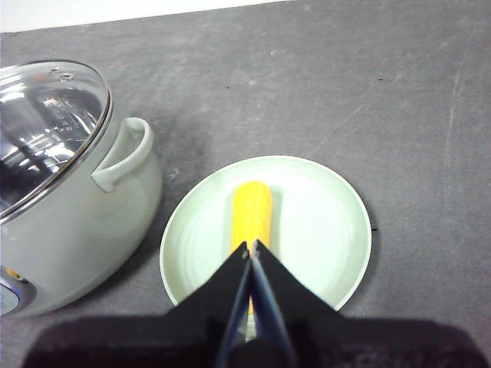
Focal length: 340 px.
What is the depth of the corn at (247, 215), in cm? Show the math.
Actual size ≈ 4.0 cm
Edge pixels: (231, 215), (271, 217)
Size in the image = √((271 − 231)² + (217 − 215)²) = 40 px
Depth = focal length × actual size / size in the image = 340 × 4.0 / 40 = 34.0 cm
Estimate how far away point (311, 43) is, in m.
0.58
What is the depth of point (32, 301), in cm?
29.2
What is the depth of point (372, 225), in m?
0.34
